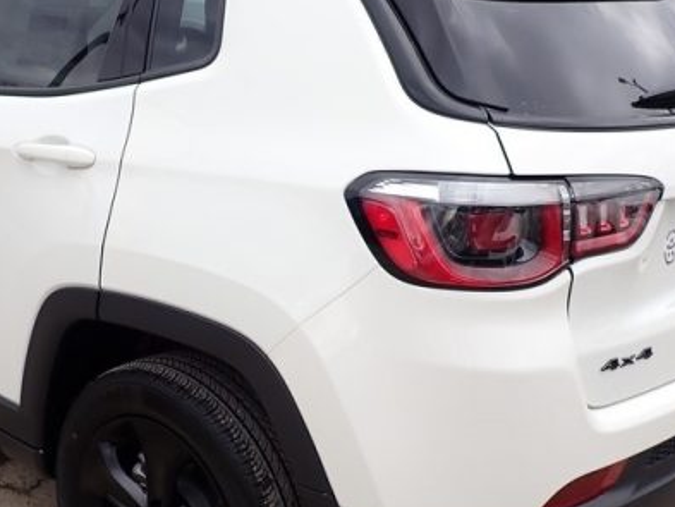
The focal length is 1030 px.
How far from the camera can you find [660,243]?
7.01 feet

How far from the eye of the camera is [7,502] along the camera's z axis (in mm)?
3154

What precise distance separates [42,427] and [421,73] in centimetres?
132

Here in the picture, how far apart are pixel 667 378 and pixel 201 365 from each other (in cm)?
98

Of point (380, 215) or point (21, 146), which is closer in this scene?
point (380, 215)

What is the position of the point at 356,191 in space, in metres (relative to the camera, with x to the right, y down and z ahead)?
(0.03, -0.11, 1.92)

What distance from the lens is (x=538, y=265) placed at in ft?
6.29

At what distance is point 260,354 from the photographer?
204 centimetres

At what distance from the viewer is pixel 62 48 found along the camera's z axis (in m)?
2.54

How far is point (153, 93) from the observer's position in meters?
2.27

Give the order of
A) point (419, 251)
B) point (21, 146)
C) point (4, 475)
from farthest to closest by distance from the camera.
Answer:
point (4, 475)
point (21, 146)
point (419, 251)

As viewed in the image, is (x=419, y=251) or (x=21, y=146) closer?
(x=419, y=251)

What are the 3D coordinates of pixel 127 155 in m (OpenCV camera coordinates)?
(-0.46, -0.22, 2.26)

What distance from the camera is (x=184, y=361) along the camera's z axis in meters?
2.23

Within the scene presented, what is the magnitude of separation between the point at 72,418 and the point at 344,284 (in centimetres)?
89

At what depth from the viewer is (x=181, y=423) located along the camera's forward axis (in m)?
2.16

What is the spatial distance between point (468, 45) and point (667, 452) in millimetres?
948

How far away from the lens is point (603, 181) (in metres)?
1.99

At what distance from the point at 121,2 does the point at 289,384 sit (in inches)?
41.2

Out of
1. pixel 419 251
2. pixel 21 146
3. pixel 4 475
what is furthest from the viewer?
pixel 4 475

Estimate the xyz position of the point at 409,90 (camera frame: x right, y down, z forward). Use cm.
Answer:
(13, -31, 197)

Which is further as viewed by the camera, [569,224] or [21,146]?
[21,146]

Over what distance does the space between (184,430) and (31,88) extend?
0.98 m
